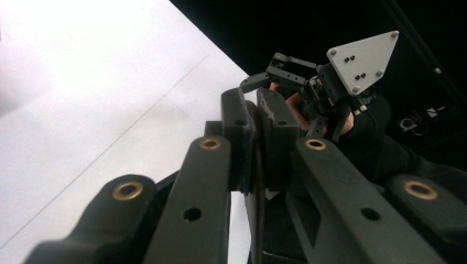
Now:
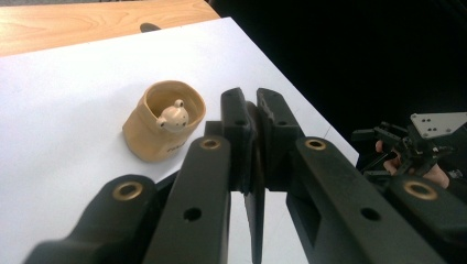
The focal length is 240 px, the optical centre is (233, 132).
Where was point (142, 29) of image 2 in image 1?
out of view
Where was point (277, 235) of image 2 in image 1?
hidden
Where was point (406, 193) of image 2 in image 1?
on the gripper
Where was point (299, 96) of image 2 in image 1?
[207, 41]
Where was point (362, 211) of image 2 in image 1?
on the gripper
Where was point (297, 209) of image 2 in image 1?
on the gripper
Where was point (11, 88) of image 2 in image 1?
out of view
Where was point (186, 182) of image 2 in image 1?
on the gripper
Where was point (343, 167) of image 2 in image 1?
on the gripper
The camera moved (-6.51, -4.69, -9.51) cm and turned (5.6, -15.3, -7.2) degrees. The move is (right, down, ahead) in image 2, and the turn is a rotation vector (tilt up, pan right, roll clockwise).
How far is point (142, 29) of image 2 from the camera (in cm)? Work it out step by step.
Match in image 1: out of view, so can't triangulate
Depth ≈ 45.3 cm
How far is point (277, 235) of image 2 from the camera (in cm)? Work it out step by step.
Match in image 1: hidden, so can't triangulate
Depth ≈ 35.2 cm
